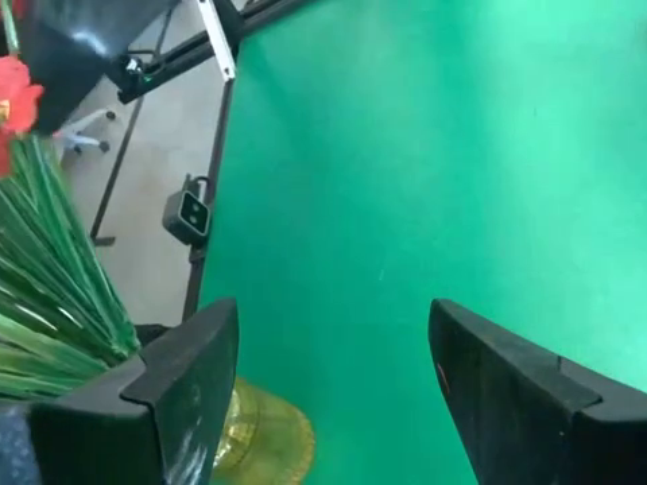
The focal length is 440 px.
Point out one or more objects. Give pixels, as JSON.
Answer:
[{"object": "yellowish glass vase", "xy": [262, 434]}]

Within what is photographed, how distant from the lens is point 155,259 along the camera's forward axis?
1.906m

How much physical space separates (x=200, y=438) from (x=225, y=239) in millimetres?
424

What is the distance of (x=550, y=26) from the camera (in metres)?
0.453

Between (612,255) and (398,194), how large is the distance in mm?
176

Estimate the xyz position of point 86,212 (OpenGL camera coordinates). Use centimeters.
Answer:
(-137.9, 17.7, -244.7)

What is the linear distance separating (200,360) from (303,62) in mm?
630

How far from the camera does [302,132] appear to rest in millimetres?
540

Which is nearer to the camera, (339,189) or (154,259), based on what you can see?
(339,189)

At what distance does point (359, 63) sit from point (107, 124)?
300.7cm

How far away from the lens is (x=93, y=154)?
284.1cm

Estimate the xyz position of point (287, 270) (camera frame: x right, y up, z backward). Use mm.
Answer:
(-36, -27, -423)

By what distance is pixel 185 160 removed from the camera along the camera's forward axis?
2265 millimetres

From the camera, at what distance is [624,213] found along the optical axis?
1.037 ft

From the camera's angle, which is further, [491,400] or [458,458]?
[458,458]

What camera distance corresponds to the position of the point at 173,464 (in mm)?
63

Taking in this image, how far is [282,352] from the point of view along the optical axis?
37.5cm

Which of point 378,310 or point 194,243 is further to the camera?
point 194,243
